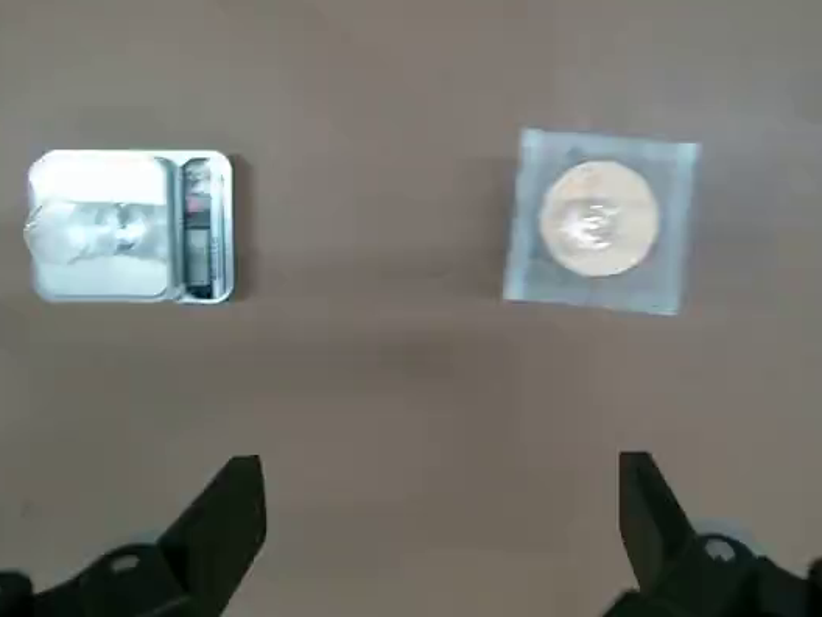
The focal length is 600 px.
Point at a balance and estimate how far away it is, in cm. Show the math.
Location: (200, 226)
Endpoints: (25, 226), (234, 226)
Apparent size = 234 − 25 = 209 px
Physical size ≈ 21.2 cm
Distance = focal length × physical size ÷ apparent size = 600 × 21.2 ÷ 209 = 60.9 cm
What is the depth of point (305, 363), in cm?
60.5
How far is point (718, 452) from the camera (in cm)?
56.0
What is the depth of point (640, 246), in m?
0.433
